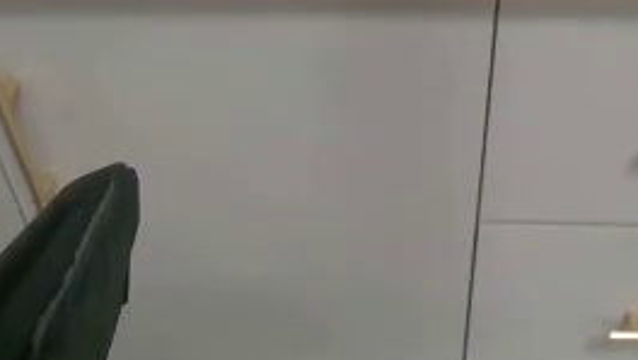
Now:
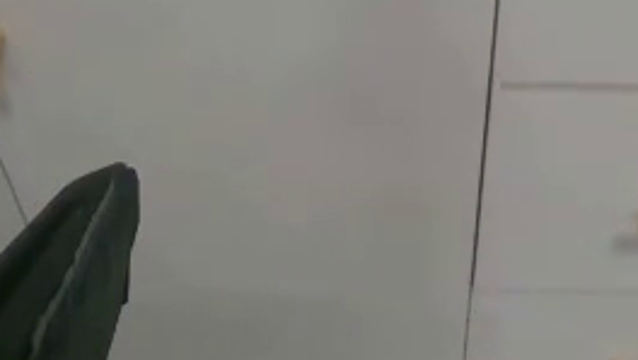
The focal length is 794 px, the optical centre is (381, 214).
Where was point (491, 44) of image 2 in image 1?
[478, 192]
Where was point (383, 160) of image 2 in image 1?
[383, 278]
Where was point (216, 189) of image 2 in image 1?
[236, 298]
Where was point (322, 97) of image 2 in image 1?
[331, 230]
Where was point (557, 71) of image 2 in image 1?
[534, 212]
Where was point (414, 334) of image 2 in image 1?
out of view
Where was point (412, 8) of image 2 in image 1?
[409, 164]
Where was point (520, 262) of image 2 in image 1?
[505, 357]
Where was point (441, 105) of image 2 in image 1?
[434, 237]
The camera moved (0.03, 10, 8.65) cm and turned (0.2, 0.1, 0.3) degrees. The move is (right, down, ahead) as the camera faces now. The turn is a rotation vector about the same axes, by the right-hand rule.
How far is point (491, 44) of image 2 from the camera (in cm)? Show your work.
In image 1: (478, 192)
Lens distortion: small
Without the rotation = (478, 192) rotated by (-0.2, -0.1, -0.3) degrees = (476, 194)
Disparity in y = 194 − 44 = 150 px
Pixels from centre = 194 − 214 = -20 px
Depth = (focal length × move down − pixels from centre × move ahead) / disparity = (794 × 10 − (-20) × 8.65) / 150 = (7940 − (-173)) / 150 = 8113 / 150 = 54.1 cm
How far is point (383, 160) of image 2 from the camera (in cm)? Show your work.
In image 1: (383, 278)
Lens distortion: small
Without the rotation = (383, 278) rotated by (-0.2, -0.1, -0.3) degrees = (382, 281)
Disparity in y = 281 − 160 = 121 px
Pixels from centre = 281 − 214 = 67 px
Depth = (focal length × move down − pixels from centre × move ahead) / disparity = (794 × 10 − 67 × 8.65) / 121 = (7940 − 579.55) / 121 = 7360.45 / 121 = 60.8 cm
